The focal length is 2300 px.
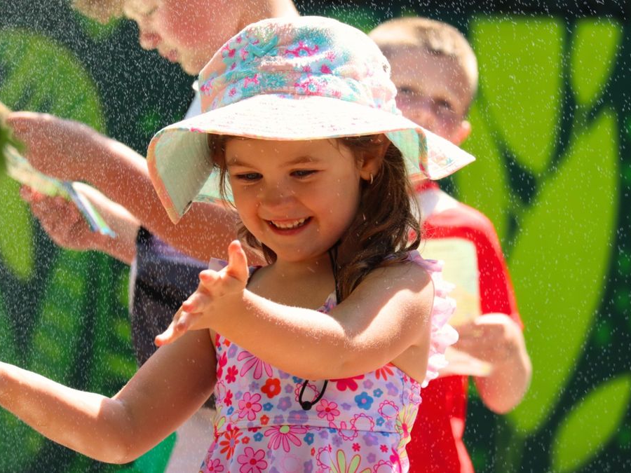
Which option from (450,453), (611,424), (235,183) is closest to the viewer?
(235,183)

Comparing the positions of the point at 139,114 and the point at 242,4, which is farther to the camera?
the point at 139,114

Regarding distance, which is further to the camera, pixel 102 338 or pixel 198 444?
pixel 102 338

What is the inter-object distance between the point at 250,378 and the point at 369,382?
0.18 metres

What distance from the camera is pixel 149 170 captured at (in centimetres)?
390

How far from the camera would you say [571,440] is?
9106mm

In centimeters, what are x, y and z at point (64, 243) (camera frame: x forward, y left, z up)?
(610, 66, -2)

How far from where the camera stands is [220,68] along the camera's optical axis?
3765mm

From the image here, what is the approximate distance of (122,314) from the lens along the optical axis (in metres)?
9.25

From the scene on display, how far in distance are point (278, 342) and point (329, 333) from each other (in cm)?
15

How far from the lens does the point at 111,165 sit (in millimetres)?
4904

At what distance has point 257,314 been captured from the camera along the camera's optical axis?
2841 millimetres

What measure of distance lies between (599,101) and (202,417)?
371cm

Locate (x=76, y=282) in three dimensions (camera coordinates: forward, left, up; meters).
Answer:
(9.39, 0.98, -0.19)

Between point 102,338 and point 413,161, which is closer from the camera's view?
point 413,161

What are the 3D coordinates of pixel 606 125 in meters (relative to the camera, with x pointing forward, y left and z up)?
(9.20, -1.16, 0.45)

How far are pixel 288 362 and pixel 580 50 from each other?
647 centimetres

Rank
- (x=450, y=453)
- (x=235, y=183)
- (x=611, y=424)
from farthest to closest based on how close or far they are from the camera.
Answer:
(x=611, y=424)
(x=450, y=453)
(x=235, y=183)

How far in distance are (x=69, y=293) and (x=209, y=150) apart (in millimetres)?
5458

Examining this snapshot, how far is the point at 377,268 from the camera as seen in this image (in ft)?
11.6

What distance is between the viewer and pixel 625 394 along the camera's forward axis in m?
9.05

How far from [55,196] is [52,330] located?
3474 mm

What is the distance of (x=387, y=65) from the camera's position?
12.6ft
